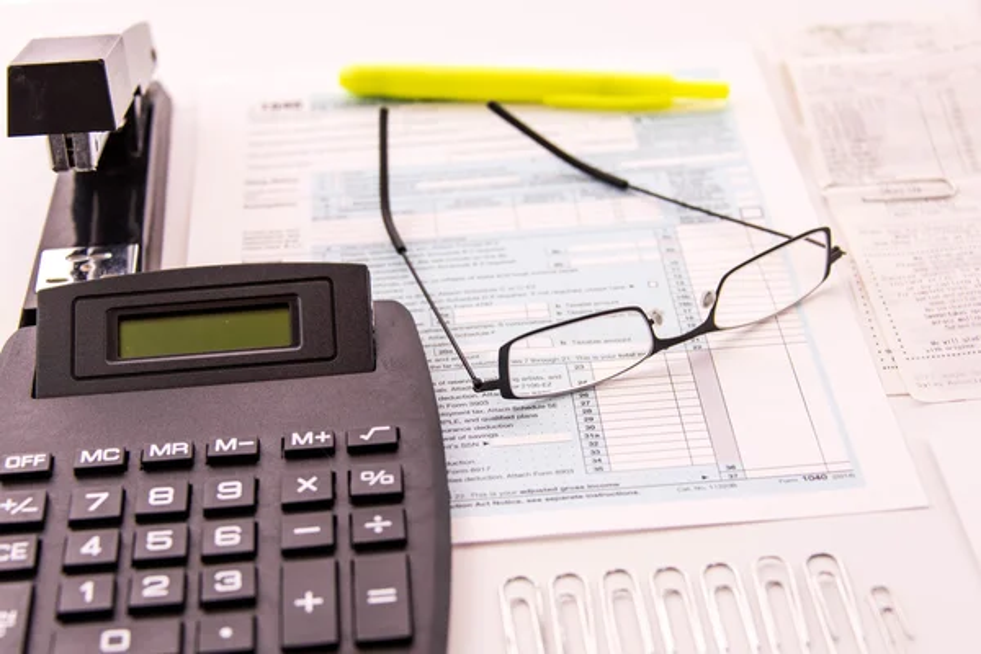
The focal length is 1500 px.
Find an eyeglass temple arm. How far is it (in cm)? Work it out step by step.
Location: (612, 177)
Edges: (488, 105), (788, 239)
Size in the image = sqrt((788 - 488)**2 + (239 - 105)**2) = 329 px
Actual size ~ 11.6 cm
Distance from the camera = focal length * actual size / size in the image = 1500 * 11.6 / 329 = 52.9 cm
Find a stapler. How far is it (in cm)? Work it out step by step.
Location: (95, 154)
Edges: (92, 36), (95, 278)
Size in the image = sqrt((95 - 92)**2 + (278 - 36)**2) = 242 px
Actual size ~ 8.0 cm
Distance from the camera = focal length * actual size / size in the image = 1500 * 8.0 / 242 = 49.6 cm
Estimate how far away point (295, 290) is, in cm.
45.9
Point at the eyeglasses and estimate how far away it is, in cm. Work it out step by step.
Location: (630, 326)
Edges: (434, 313), (829, 273)
Size in the image = sqrt((829 - 434)**2 + (313 - 273)**2) = 397 px
Actual size ~ 12.9 cm
Distance from the camera = focal length * actual size / size in the image = 1500 * 12.9 / 397 = 48.7 cm
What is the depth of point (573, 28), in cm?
59.3
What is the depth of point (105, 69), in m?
0.458
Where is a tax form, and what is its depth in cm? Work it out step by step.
Location: (574, 265)
Edges: (201, 108), (921, 494)
Size in the image = sqrt((921 - 201)**2 + (494 - 108)**2) = 817 px
Actual size ~ 27.4 cm
Distance from the camera = focal length * actual size / size in the image = 1500 * 27.4 / 817 = 50.3 cm
